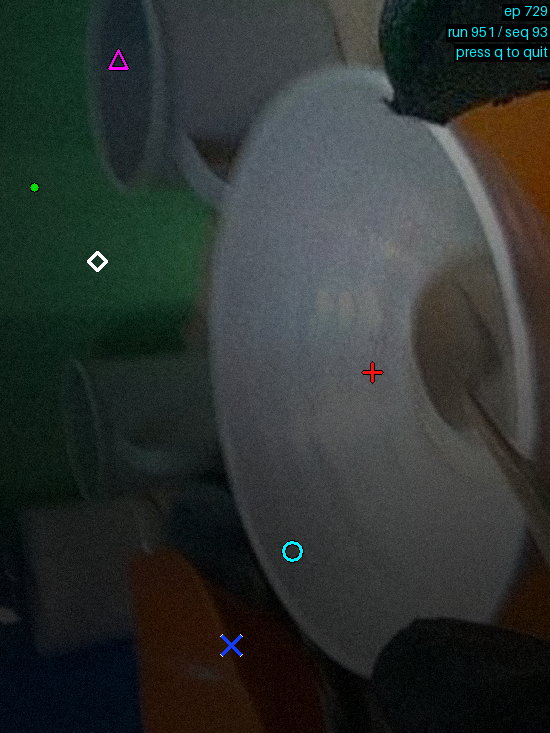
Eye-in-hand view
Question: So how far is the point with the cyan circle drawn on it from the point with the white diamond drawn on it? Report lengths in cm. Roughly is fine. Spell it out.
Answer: Twenty-four centimetres.

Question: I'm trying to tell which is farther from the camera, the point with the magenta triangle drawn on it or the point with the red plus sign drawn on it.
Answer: The point with the magenta triangle drawn on it.

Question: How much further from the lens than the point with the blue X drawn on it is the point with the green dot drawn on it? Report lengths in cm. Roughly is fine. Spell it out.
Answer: Seven centimetres.

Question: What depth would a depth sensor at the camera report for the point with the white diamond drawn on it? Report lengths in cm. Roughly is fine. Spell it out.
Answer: Forty-five centimetres.

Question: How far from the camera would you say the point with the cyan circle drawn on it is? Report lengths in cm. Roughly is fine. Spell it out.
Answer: Twenty-seven centimetres.

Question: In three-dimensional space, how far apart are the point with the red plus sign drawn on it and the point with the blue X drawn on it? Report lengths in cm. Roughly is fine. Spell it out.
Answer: Thirteen centimetres.

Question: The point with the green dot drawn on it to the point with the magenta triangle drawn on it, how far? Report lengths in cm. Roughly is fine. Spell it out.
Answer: Nine centimetres.

